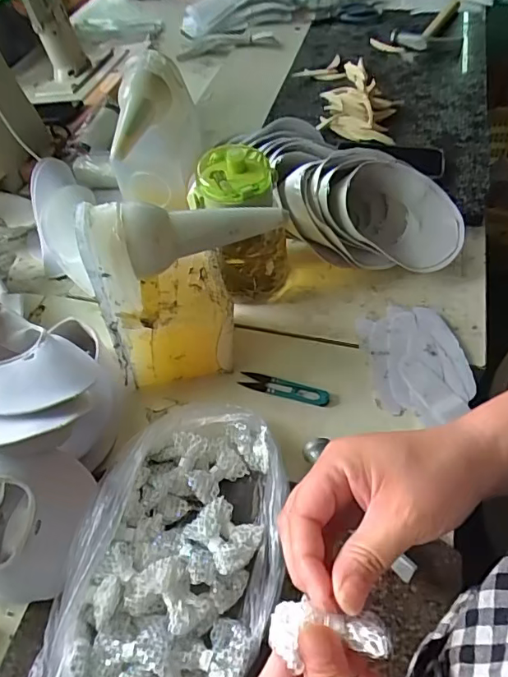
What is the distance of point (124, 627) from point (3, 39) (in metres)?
1.32

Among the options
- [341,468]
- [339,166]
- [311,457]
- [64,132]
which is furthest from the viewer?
[64,132]

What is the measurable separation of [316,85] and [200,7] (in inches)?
18.48

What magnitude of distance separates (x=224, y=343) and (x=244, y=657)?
281 millimetres

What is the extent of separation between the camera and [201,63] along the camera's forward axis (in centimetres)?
104.7

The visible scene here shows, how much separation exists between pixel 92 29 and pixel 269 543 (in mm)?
1271

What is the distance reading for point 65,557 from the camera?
41.8cm

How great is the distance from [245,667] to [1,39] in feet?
4.54

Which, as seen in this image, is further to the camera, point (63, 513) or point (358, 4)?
point (358, 4)

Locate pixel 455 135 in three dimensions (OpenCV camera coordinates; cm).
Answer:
(32.5, -32.8, 81.4)

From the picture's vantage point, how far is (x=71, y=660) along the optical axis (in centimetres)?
35.1

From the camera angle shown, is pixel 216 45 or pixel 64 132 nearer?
pixel 64 132

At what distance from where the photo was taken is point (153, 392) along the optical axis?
55.9cm

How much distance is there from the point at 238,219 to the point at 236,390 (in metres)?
0.19

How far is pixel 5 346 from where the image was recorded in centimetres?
49.9

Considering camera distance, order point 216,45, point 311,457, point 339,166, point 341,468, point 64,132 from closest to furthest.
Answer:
point 341,468 < point 311,457 < point 339,166 < point 64,132 < point 216,45

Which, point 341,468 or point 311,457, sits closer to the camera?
point 341,468

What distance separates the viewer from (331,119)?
835 mm

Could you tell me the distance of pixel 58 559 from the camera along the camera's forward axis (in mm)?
415

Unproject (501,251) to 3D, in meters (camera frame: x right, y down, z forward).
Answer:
(0.711, -0.250, 1.453)

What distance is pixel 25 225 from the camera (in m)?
0.75

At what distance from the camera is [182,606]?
39.1cm

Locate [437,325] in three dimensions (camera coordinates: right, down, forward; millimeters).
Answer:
(220, -15, 606)
